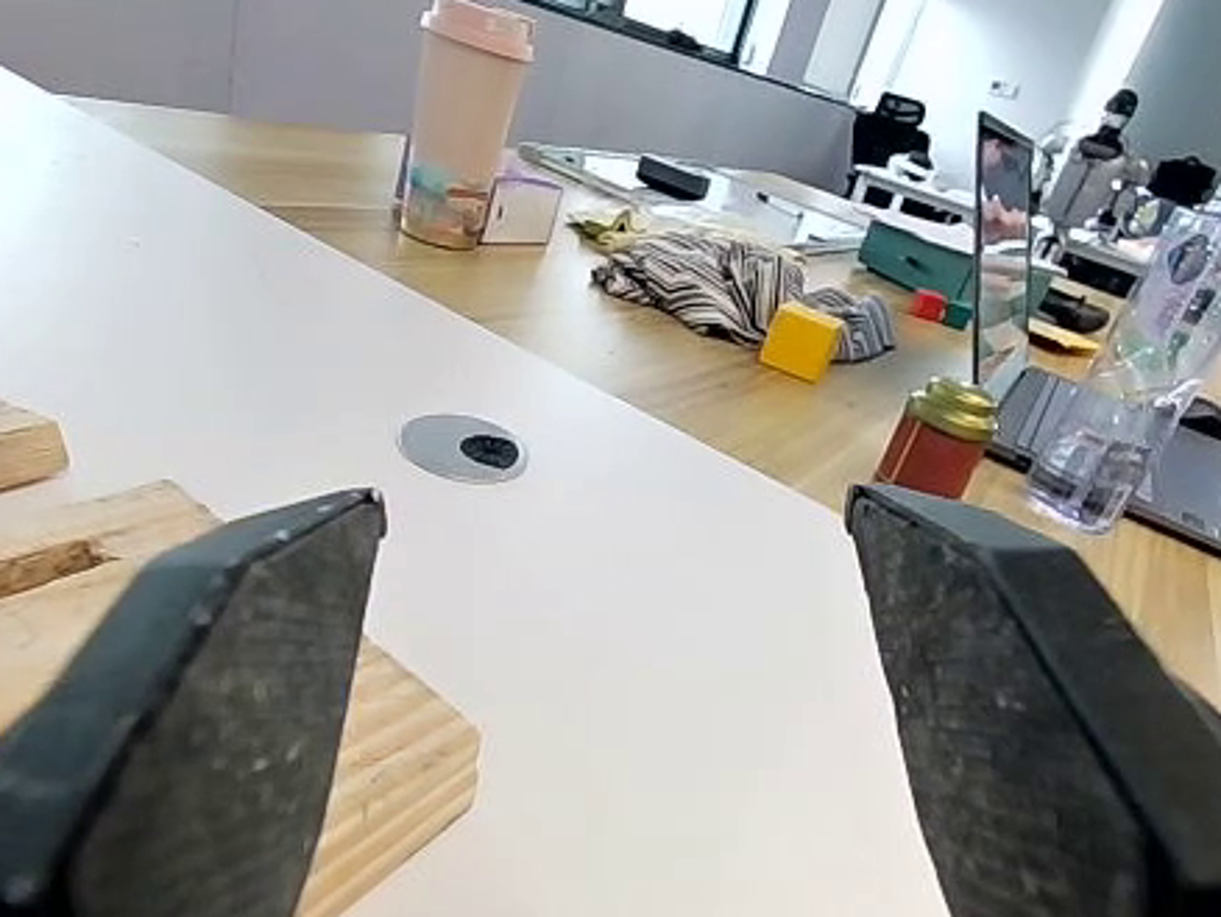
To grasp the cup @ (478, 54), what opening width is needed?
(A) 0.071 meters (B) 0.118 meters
(A)
